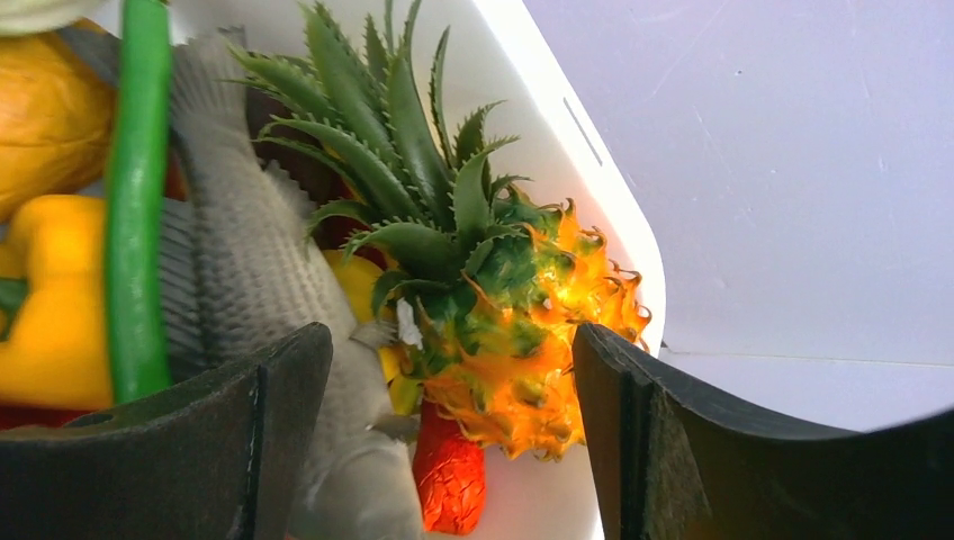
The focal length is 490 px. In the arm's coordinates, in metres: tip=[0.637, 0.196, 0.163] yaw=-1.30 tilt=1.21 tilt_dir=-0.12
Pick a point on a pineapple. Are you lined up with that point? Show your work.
Pineapple: pixel (505, 276)
Where the gripper would land if it went straight down: (368, 335)
Gap right in the image ≈ 0.019 m
Gap up in the image ≈ 0.020 m
Image right, in the arm's axes = (cos(yaw), sin(yaw)) = (cos(-1.30), sin(-1.30)) = (0.267, -0.964)
Image up, in the arm's axes = (-sin(yaw), cos(yaw)) = (0.964, 0.267)
Move = gap right · image right + gap up · image up = 0.019 · (0.267, -0.964) + 0.020 · (0.964, 0.267) = (0.024, -0.013) m
Goal = tip + move = (0.637, 0.196) + (0.024, -0.013) = (0.661, 0.183) m
Length of the move = √(0.024² + (-0.013)²) = 0.027 m
Lined up (within 0.02 m)? 0.027 ≥ 0.02, so no
